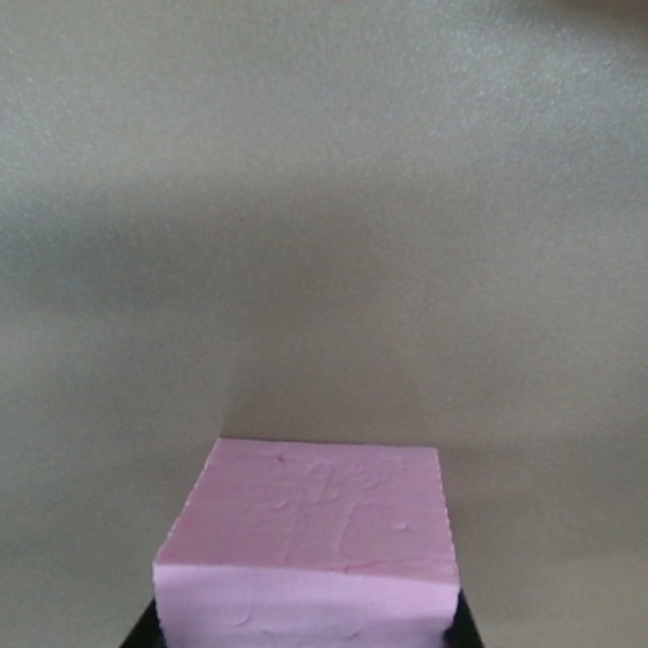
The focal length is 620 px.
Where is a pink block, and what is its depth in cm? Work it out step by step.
Position in the image: (305, 565)
Edges: (157, 604), (456, 604)
Span in pixels = 456 − 157 = 299 px
Real span ≈ 6.0 cm
Distance from the camera = focal length × real span / span in pixels = 620 × 6.0 / 299 = 12.4 cm
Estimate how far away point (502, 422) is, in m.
0.173
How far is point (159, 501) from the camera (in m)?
0.185
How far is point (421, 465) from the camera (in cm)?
16.4
